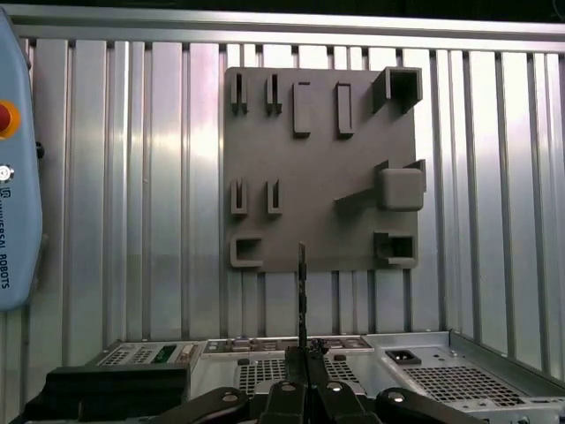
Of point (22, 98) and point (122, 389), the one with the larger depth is point (22, 98).
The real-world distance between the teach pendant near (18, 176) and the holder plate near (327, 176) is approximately 295 millimetres.
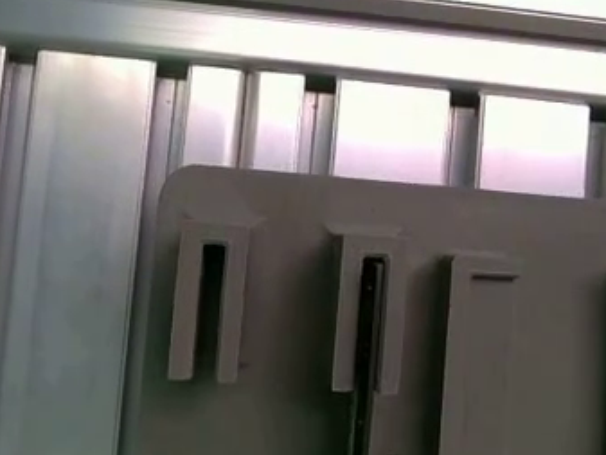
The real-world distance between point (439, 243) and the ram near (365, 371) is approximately 40 millimetres.
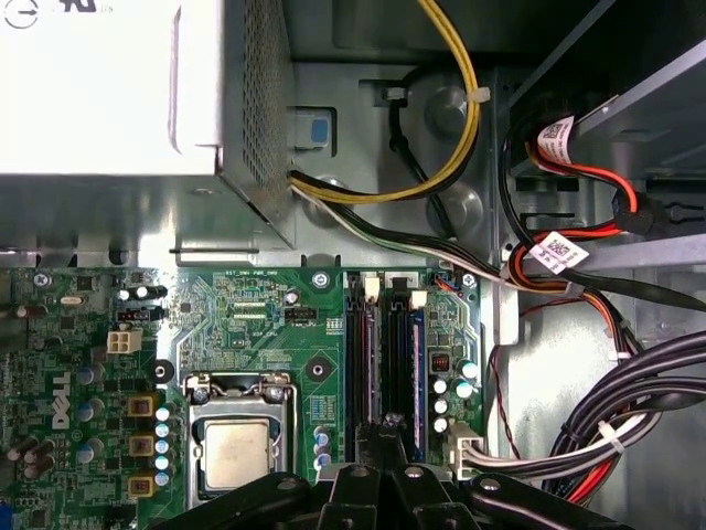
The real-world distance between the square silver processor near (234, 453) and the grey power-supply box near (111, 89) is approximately 175 millimetres.
